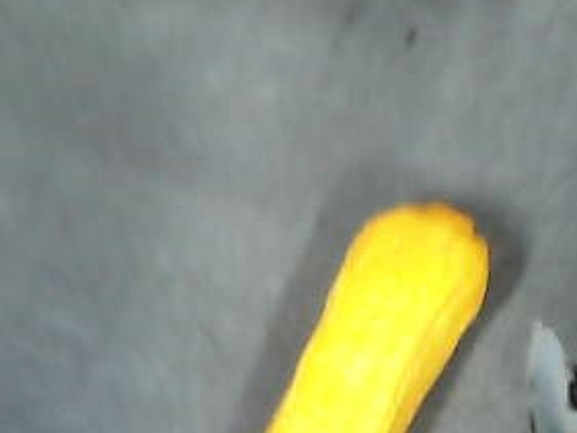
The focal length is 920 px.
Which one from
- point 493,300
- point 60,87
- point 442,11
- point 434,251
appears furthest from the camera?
point 60,87

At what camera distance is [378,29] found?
0.339m

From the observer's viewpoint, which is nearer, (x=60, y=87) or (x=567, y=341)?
(x=567, y=341)

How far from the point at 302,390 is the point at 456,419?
55 millimetres

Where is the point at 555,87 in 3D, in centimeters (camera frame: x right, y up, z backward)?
(8.9, 4.4, -31.5)

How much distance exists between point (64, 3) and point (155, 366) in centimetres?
15.8

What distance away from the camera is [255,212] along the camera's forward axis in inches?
13.05

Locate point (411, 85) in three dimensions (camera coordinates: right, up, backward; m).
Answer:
(0.044, 0.047, -0.329)

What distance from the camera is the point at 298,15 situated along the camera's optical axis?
0.350 m

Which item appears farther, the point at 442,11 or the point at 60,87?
the point at 60,87

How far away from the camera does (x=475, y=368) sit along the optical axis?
0.298 meters

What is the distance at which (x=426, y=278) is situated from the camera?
0.891 feet

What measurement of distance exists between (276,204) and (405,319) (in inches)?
3.14

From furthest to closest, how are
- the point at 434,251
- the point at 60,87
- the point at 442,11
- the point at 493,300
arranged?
the point at 60,87 → the point at 442,11 → the point at 493,300 → the point at 434,251

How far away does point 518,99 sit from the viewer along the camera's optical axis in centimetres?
31.7

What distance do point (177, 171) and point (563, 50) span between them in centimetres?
14.2

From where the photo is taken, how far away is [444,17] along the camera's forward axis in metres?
0.333

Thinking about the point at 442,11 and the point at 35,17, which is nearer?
the point at 442,11

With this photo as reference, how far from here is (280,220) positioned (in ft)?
1.077

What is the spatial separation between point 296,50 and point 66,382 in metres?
0.149

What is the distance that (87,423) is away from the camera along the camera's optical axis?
326mm

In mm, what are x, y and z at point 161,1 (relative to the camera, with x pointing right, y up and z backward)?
(-51, 86, -367)

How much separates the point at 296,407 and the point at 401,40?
141 millimetres
